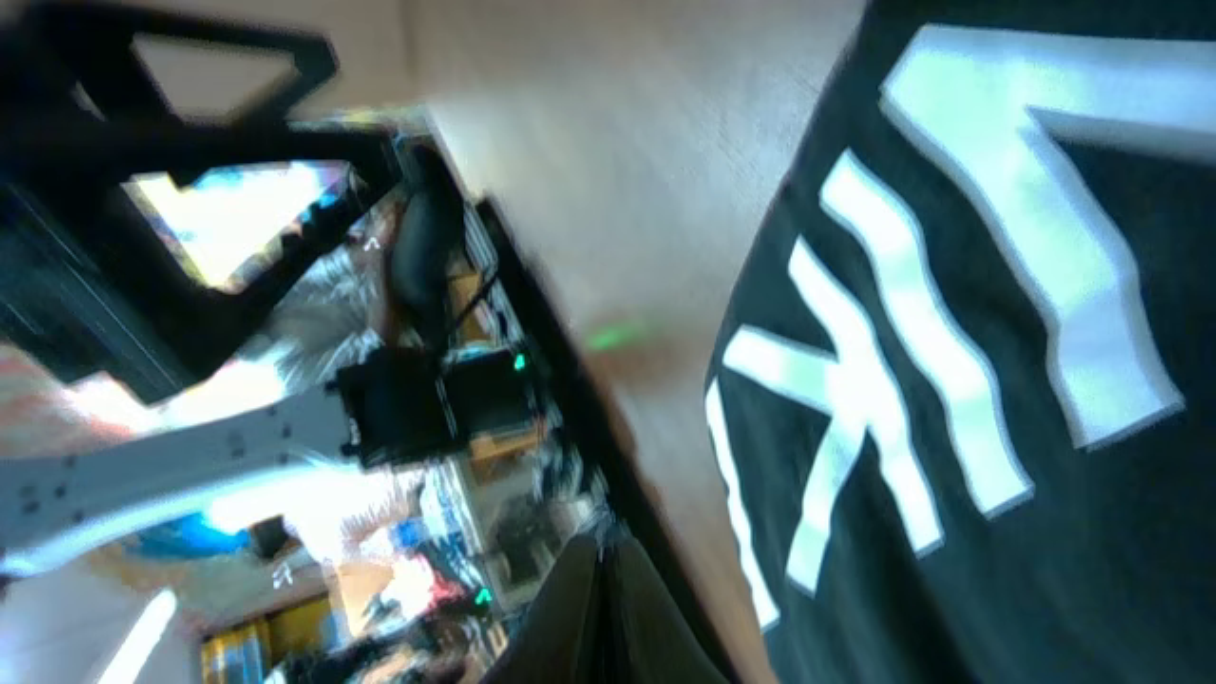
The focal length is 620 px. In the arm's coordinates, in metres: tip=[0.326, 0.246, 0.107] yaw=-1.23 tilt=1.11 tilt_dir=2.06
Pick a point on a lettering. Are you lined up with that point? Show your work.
Lettering: pixel (950, 361)
Where the gripper would land if it went straight down: (985, 407)
Offset right in the image ≈ -0.011 m
Offset up in the image ≈ 0.005 m
Image right, in the arm's axes = (cos(yaw), sin(yaw)) = (cos(-1.23), sin(-1.23)) = (0.334, -0.942)
Image up, in the arm's axes = (-sin(yaw), cos(yaw)) = (0.942, 0.334)
Move = offset right × image right + offset up × image up = -0.011 × (0.334, -0.942) + 0.005 × (0.942, 0.334) = (0.001, 0.012) m
Goal = tip + move = (0.326, 0.246) + (0.001, 0.012) = (0.327, 0.258) m
Distance to move = √(0.001² + 0.012²) = 0.012 m
Lined up (within 0.02 m)? 0.012 < 0.02, so yes
